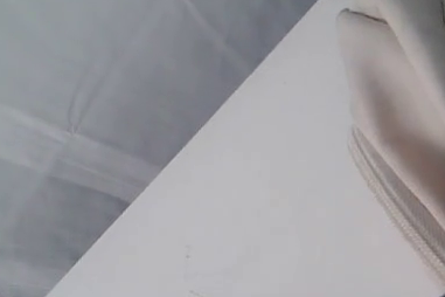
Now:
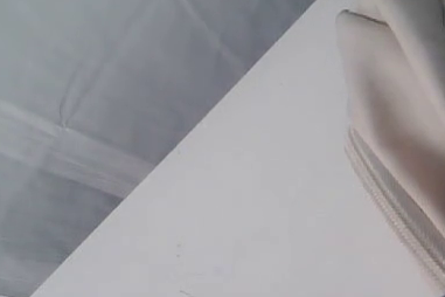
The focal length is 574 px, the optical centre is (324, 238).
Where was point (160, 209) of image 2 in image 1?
[167, 212]
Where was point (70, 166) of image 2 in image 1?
[79, 171]
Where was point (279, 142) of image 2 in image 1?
[284, 141]
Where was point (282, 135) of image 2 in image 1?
[286, 134]
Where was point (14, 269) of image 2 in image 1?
[27, 275]
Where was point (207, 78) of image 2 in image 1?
[212, 81]
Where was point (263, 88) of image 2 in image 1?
[267, 88]
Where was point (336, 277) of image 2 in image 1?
[342, 276]
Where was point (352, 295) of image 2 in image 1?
[358, 293]
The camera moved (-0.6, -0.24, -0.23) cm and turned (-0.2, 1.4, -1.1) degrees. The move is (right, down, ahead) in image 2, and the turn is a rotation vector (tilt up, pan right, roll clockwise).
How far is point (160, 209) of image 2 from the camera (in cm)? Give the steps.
Match in image 1: (167, 212)
Lens distortion: small
Corrected for the turn = (167, 212) rotated by (0.2, -1.4, 1.1) degrees = (152, 207)
Disparity in x = 152 - 160 = -8 px, too small to triangulate
Depth: about 55.2 cm
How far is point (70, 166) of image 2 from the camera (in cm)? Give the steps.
Match in image 1: (79, 171)
Lens distortion: small
Corrected for the turn = (79, 171) rotated by (0.2, -1.4, 1.1) degrees = (64, 163)
Disparity in x = 64 - 70 = -6 px, too small to triangulate
Depth: about 65.0 cm
